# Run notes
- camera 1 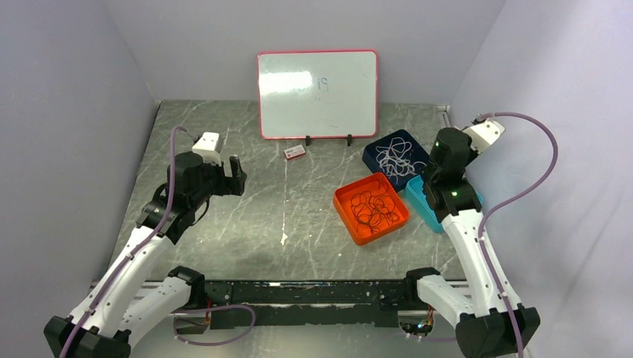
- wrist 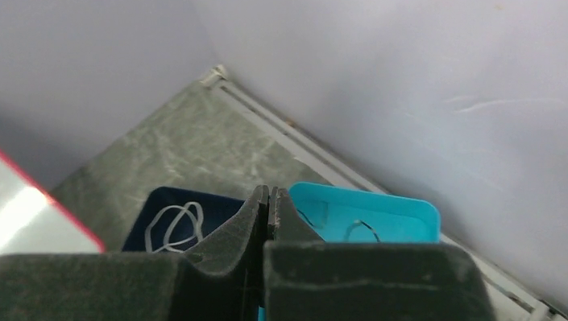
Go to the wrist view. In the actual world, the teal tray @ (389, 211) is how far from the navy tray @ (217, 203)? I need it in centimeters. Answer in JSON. {"answer_cm": 22.7}
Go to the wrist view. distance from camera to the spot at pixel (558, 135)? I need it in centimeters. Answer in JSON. {"answer_cm": 25.8}
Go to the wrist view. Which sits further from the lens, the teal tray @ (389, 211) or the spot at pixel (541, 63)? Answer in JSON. {"answer": "teal tray @ (389, 211)"}
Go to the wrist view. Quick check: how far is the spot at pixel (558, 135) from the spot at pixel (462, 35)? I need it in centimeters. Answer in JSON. {"answer_cm": 10.4}
